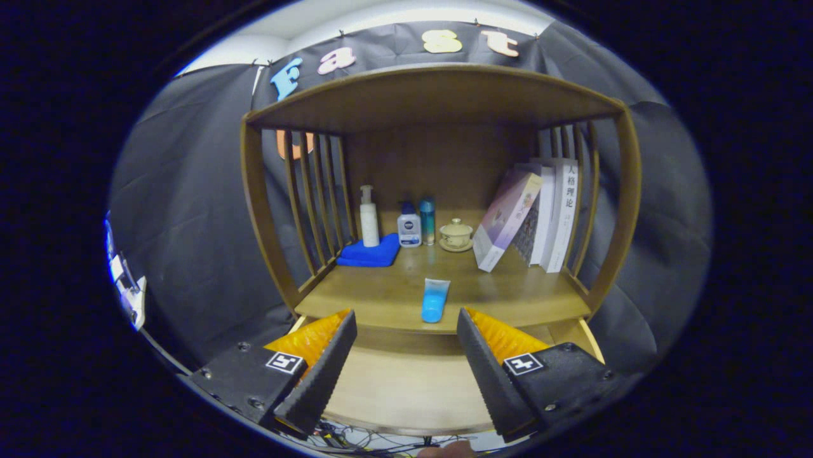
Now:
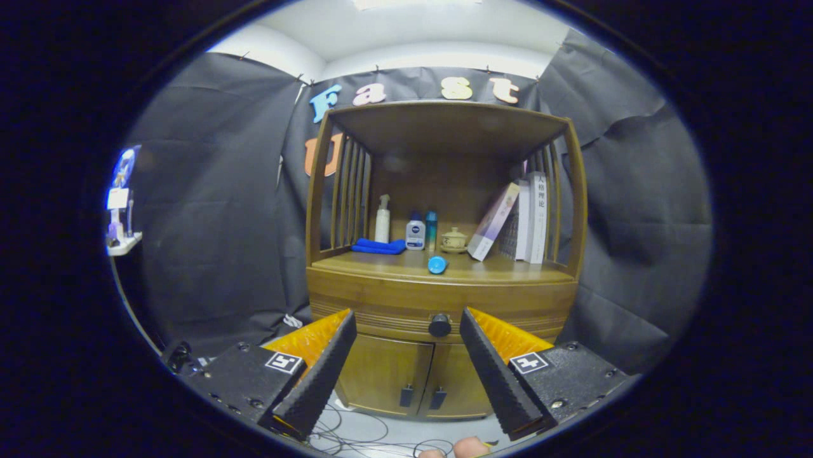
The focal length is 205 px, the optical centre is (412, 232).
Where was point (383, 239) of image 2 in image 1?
[373, 240]
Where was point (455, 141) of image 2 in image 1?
[448, 111]
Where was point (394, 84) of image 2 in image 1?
[364, 45]
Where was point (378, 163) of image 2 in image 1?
[352, 144]
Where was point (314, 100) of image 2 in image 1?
[274, 79]
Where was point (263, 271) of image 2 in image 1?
[264, 271]
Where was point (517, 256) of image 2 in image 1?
[532, 260]
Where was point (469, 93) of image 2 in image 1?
[457, 45]
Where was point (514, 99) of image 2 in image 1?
[514, 52]
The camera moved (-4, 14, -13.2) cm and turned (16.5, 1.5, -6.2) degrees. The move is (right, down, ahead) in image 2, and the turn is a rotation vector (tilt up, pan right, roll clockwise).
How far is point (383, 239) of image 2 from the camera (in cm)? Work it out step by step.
Same point in image 1: (373, 240)
Lens distortion: small
With the camera's turn undone = (373, 240) rotated by (-16.5, -1.5, 6.2) degrees = (361, 297)
Disparity in y = 297 − 239 = 58 px
Pixels from centre = 297 − 232 = 65 px
Depth = (focal length × move down − pixels from centre × move ahead) ÷ disparity = (205 × 14 − 65 × (-13.2)) ÷ 58 = (2870 − (-858)) ÷ 58 = 3728 ÷ 58 = 64.3 cm
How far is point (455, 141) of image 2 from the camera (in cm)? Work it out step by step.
Same point in image 1: (448, 111)
Lens distortion: too large to triangulate
Depth ≈ 52.8 cm
